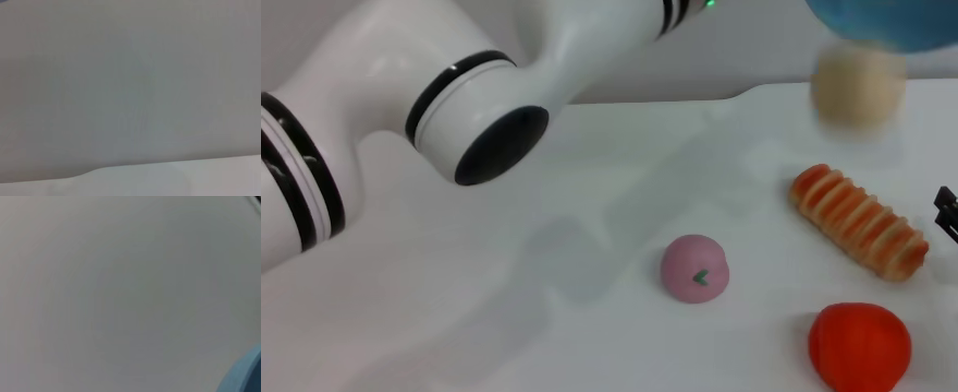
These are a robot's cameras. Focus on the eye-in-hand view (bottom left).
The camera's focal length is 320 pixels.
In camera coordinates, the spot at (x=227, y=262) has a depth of 77.1 centimeters.
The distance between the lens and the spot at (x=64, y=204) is 50.6 centimeters.
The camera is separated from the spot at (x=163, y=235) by 64.2 centimeters.
